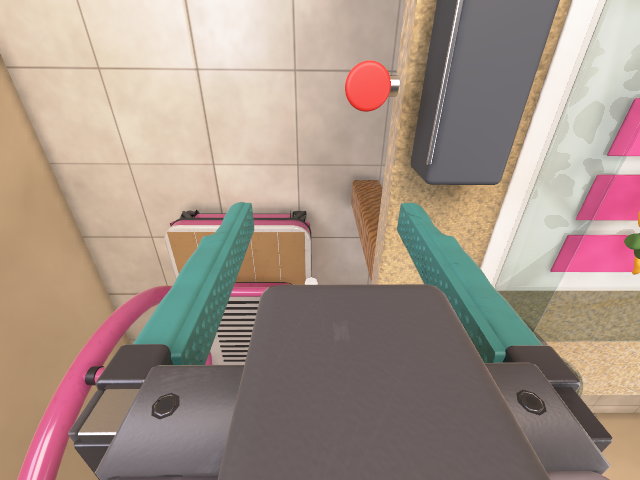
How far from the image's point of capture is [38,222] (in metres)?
1.023

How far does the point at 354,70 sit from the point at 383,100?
1.26 inches

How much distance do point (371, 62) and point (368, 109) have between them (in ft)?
0.107

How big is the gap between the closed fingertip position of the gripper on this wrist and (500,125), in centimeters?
18.4

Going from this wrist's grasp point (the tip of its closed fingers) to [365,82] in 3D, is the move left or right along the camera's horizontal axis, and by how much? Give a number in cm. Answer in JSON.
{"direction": "right", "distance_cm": 3.2}

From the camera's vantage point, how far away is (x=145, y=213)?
1169mm

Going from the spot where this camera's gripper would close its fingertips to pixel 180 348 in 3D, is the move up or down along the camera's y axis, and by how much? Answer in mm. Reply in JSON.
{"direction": "down", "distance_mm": 42}

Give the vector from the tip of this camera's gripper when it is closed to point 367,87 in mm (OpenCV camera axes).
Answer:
(33, -105, 65)

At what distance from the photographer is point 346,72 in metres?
0.934

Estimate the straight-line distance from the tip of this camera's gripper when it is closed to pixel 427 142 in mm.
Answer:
155

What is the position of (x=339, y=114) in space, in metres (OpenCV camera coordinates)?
(0.065, -0.417, 0.995)

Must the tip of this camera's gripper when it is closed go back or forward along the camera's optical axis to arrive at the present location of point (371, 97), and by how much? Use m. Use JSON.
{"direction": "forward", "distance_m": 0.069}

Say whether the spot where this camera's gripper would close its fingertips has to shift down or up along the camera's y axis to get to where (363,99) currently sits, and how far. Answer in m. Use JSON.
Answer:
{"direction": "up", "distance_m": 0.098}

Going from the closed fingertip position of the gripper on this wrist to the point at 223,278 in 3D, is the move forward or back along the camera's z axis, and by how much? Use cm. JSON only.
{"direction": "back", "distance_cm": 5.8}

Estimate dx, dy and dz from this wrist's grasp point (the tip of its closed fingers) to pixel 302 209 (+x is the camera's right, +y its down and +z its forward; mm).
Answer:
(-72, -106, 1000)

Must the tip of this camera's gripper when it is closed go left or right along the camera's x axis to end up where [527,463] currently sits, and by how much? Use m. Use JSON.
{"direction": "right", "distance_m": 0.016}

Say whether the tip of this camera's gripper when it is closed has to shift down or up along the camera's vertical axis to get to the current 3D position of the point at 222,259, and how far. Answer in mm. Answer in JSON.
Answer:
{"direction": "down", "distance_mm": 21}

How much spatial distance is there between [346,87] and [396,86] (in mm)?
42

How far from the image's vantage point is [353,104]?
0.240 metres

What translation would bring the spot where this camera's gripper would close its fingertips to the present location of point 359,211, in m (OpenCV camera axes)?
(0.118, -0.074, 0.754)
